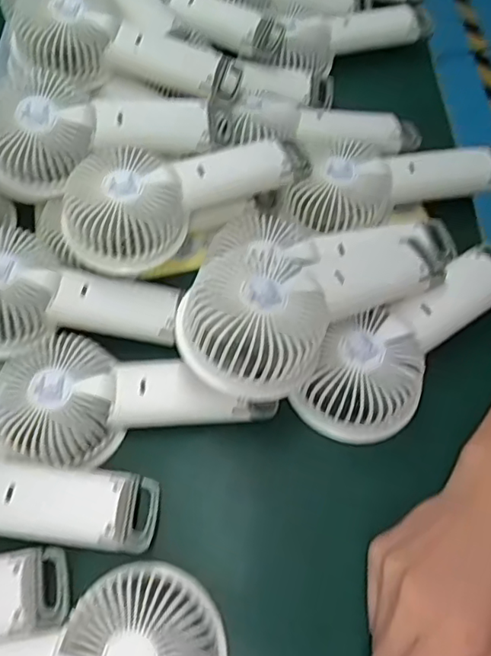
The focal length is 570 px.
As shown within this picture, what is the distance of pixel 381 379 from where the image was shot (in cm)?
36.8

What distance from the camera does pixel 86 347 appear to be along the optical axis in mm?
379

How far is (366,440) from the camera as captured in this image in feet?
1.258

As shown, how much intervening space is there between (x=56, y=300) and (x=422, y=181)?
0.937ft

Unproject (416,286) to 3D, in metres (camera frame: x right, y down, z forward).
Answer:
(0.110, -0.029, 0.383)

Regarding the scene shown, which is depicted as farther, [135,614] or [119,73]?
[119,73]

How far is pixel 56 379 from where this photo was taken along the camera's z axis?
1.184 feet

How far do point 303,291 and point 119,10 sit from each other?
0.280 metres

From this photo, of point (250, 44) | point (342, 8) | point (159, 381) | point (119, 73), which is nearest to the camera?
point (159, 381)

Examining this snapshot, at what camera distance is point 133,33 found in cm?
42.8

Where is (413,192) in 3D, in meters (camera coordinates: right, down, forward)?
(0.127, -0.106, 0.443)

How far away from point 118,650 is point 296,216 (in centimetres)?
29.9

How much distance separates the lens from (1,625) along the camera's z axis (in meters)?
0.317

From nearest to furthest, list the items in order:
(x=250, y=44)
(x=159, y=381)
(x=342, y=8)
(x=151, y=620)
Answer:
1. (x=151, y=620)
2. (x=159, y=381)
3. (x=250, y=44)
4. (x=342, y=8)

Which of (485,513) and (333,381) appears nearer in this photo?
(485,513)

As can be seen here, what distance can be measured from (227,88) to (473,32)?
4.589 feet

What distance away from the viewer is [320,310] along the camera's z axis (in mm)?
337

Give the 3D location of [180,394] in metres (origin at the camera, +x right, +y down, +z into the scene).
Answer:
(-0.042, 0.040, 0.368)

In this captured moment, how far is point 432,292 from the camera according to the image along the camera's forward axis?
397 millimetres

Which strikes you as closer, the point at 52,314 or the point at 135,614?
the point at 135,614

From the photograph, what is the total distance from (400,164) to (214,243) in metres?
0.158

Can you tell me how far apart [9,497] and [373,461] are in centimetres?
23.2

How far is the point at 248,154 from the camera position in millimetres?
411
